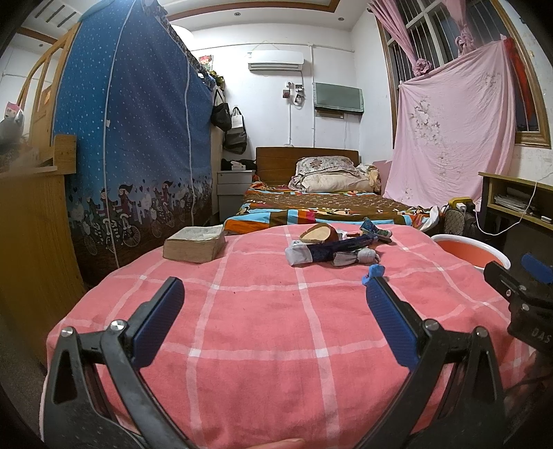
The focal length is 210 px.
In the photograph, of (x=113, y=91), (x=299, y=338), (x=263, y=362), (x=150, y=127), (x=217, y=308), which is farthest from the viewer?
(x=150, y=127)

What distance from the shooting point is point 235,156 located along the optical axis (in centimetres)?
278.5

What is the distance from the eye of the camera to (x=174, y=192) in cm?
114.0

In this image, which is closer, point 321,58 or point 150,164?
point 150,164

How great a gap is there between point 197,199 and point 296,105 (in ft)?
6.703

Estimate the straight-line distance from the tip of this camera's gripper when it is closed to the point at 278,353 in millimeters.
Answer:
72

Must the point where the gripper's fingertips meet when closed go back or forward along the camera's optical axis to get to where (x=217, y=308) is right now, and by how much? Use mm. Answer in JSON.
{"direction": "forward", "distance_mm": 69}

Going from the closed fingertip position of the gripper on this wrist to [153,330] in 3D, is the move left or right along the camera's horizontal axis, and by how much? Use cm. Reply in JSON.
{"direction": "left", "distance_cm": 5.0}

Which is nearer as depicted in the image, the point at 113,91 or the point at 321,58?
the point at 113,91

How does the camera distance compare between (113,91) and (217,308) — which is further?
(113,91)

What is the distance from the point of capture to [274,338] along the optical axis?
16.0cm

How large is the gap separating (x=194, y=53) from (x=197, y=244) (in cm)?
353.8

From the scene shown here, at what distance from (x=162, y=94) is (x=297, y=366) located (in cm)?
125.8

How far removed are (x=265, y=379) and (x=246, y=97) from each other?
3.112 m

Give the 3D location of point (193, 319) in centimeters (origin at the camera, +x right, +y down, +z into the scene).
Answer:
(-7.7, 9.6, 17.8)

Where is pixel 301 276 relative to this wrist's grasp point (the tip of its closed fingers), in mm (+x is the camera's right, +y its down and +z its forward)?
(36, 36, 131)

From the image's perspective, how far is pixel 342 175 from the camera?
2.266 m

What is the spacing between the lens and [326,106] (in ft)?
8.459

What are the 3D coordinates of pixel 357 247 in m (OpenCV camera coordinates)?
(0.125, 0.041, 0.297)

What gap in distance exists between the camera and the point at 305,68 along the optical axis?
2504mm

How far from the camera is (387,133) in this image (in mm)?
2018

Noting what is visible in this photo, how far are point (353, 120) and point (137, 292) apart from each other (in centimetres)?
321.1

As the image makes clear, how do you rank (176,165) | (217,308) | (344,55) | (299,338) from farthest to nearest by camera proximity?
(344,55)
(176,165)
(217,308)
(299,338)

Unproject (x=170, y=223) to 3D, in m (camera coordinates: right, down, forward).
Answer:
(-0.572, 0.017, 1.090)

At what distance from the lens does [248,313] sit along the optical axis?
0.193 metres

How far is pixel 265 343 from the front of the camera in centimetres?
15.4

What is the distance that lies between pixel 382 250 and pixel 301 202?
1.340 meters
